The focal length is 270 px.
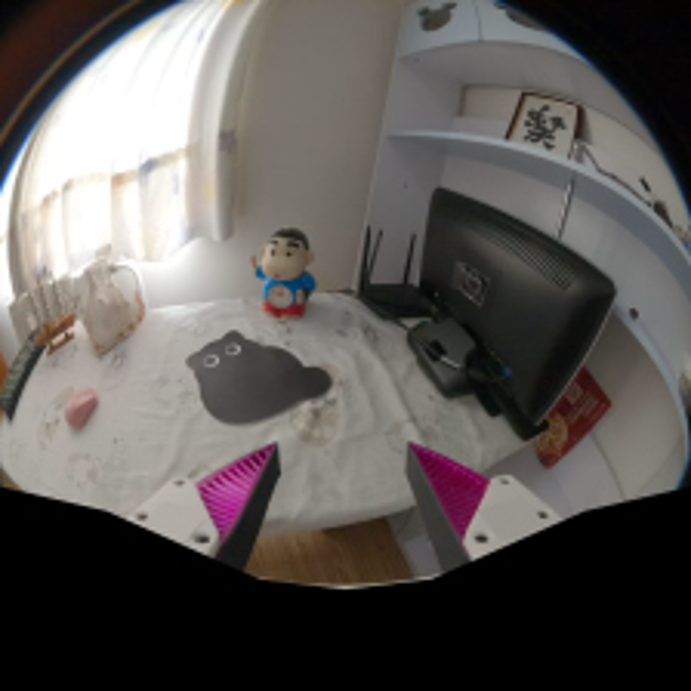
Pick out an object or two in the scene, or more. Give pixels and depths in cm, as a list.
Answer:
- black monitor (513, 294): 40.6 cm
- white table (340, 433): 45.3 cm

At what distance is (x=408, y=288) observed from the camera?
0.867 metres

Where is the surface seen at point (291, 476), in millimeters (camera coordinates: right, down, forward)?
(-84, 204, 375)

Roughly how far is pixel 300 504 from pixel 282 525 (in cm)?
4.6

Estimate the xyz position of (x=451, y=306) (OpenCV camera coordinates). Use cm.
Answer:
(25.2, -8.9, 60.4)

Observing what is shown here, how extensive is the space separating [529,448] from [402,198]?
954 millimetres

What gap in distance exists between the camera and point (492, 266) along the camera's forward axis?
1.449 ft

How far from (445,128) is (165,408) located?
3.850 ft

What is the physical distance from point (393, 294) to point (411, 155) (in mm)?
515

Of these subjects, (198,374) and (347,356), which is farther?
(347,356)

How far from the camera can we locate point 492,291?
1.491ft

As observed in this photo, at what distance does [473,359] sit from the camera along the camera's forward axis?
532 mm

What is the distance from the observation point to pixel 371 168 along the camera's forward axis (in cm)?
78.2

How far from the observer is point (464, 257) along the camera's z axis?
51.0 centimetres

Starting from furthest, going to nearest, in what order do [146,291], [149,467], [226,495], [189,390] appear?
1. [146,291]
2. [189,390]
3. [149,467]
4. [226,495]

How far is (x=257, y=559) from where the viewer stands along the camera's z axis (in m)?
0.782

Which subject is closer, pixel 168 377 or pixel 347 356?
pixel 168 377

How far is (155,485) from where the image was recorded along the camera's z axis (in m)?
0.295
